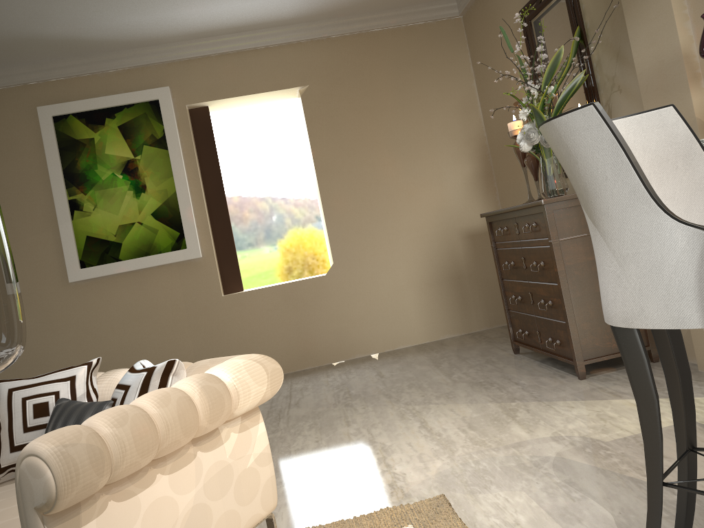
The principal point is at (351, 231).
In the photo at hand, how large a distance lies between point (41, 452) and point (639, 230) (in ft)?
3.52

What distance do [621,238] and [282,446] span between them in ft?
6.23

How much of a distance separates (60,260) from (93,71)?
1280mm

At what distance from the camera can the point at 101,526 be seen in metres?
1.09

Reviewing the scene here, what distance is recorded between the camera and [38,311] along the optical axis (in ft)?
13.2

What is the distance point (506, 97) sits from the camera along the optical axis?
3960 mm

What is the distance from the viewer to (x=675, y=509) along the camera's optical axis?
4.79ft

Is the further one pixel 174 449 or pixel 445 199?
pixel 445 199

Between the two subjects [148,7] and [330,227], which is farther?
[330,227]

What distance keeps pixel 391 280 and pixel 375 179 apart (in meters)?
0.72

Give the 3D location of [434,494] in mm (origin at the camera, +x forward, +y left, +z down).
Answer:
(1806, -244, 781)

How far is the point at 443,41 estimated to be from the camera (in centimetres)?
443

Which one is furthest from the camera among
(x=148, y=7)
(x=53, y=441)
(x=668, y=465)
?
(x=148, y=7)

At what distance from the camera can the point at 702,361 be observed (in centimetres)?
244

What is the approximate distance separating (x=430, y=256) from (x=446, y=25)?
1.68 meters

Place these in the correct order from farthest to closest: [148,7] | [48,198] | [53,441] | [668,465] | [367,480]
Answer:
[48,198] > [148,7] > [367,480] > [668,465] > [53,441]

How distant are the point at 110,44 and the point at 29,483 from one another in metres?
3.55

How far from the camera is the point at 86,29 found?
370cm

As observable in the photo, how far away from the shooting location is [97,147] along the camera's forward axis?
4.06 meters

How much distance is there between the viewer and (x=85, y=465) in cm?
103

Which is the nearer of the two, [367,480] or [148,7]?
[367,480]

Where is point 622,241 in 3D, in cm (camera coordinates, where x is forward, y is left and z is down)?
(107, -48, 2)

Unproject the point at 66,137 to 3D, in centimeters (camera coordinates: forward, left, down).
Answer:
(404, 190, -62)
